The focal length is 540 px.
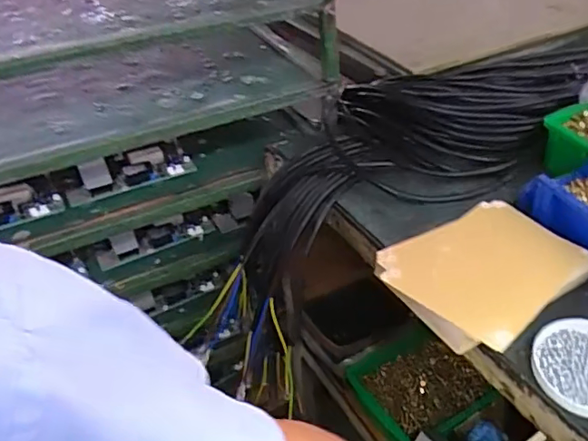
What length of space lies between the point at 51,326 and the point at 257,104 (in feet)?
1.960

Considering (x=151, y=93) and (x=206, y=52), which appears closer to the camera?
(x=151, y=93)

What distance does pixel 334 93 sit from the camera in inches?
32.62

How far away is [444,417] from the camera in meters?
0.838

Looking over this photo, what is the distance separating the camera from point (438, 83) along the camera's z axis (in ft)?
2.633

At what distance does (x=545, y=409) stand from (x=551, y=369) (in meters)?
0.042

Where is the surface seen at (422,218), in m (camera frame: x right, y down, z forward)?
(0.164, -0.003, 0.671)

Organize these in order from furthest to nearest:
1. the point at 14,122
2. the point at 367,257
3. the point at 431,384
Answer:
the point at 431,384
the point at 14,122
the point at 367,257

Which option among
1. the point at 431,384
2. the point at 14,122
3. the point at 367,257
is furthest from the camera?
the point at 431,384

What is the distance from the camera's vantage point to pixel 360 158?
0.718 metres

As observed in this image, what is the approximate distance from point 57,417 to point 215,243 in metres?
0.715

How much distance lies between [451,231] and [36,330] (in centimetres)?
43.8

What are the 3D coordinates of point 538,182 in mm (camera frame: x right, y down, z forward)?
(275, -43, 579)

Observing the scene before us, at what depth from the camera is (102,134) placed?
72.4 centimetres

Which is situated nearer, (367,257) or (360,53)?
(367,257)

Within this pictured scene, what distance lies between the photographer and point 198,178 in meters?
0.885

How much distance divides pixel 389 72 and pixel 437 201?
33.5cm

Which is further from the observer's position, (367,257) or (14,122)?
(14,122)

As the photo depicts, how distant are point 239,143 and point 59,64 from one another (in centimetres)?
34.6

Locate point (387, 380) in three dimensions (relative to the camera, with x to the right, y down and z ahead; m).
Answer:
(0.162, 0.270, 0.900)

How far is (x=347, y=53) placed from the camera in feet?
3.204

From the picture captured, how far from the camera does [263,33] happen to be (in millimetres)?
984

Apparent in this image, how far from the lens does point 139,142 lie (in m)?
0.736
